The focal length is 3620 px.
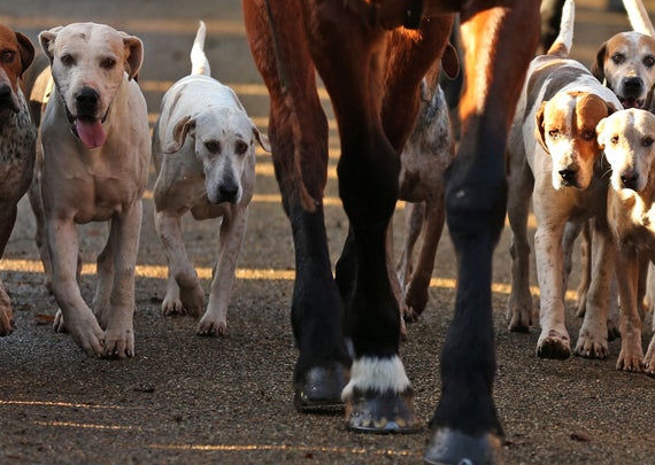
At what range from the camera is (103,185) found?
576 inches

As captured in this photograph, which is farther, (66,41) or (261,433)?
(66,41)

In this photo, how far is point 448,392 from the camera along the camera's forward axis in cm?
1060

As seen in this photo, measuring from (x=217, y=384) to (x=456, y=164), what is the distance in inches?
102

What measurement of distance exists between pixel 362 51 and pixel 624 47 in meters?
6.04

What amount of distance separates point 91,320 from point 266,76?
4.76 ft

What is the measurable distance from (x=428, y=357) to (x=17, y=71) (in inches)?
87.0

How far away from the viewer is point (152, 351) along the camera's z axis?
14609mm

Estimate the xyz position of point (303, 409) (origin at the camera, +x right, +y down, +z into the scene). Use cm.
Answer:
(-8, 59, 1207)

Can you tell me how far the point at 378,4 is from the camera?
37.1 ft

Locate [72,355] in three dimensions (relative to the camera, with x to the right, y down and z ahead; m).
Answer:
(-1.01, 0.49, 14.40)

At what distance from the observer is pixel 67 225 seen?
1460 centimetres

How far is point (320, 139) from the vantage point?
12.6 m

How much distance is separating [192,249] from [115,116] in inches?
189

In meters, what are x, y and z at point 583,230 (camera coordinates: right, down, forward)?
(1.26, -0.01, 17.87)

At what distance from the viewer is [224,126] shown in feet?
52.9

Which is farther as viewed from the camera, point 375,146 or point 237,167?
point 237,167

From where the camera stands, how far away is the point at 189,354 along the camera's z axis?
1451 centimetres

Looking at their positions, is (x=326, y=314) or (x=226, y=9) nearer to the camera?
(x=326, y=314)

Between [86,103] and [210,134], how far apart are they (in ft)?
5.89

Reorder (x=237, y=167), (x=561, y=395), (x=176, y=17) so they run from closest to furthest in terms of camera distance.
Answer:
1. (x=561, y=395)
2. (x=237, y=167)
3. (x=176, y=17)

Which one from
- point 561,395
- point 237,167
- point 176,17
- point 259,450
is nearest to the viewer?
point 259,450

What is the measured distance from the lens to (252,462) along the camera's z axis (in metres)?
10.7
